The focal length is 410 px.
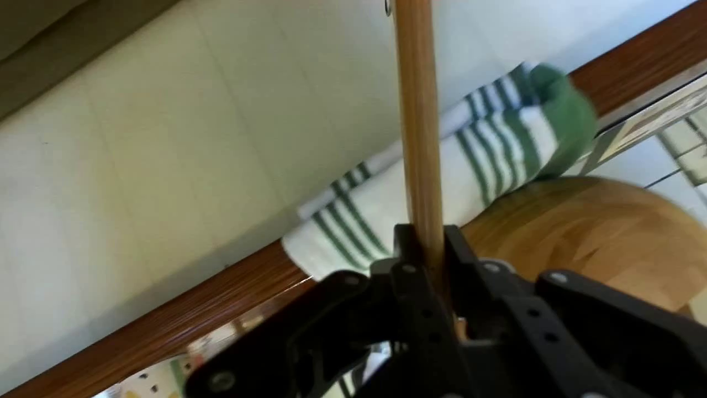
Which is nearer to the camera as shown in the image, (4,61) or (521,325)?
(521,325)

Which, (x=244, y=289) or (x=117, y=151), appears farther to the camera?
(x=117, y=151)

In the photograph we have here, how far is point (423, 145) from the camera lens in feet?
0.46

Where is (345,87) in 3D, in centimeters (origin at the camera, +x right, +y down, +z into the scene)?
(-1.1, -12.4, 44.2)

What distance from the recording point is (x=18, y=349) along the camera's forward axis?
461 millimetres

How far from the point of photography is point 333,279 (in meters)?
0.12

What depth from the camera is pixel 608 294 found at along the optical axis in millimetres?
111

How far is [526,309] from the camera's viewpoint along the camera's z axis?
9.9cm

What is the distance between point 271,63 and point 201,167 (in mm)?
143

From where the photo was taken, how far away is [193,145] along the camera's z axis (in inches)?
18.41

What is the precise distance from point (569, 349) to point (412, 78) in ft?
0.29

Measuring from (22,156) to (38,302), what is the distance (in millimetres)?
189

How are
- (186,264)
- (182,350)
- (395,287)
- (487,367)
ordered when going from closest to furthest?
(487,367) < (395,287) < (182,350) < (186,264)

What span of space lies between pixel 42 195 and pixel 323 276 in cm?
40.8

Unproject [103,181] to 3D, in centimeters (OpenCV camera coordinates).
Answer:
(-30.0, -2.3, 48.3)

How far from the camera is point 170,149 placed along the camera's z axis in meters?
0.47

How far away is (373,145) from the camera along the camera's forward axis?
421mm

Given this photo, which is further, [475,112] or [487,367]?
[475,112]

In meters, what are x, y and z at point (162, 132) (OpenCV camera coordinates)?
(-0.228, -0.080, 0.479)

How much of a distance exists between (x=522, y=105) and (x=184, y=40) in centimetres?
40.6

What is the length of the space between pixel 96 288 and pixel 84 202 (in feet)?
0.35

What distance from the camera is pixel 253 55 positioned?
1.552 feet

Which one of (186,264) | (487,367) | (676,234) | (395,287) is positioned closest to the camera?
(487,367)
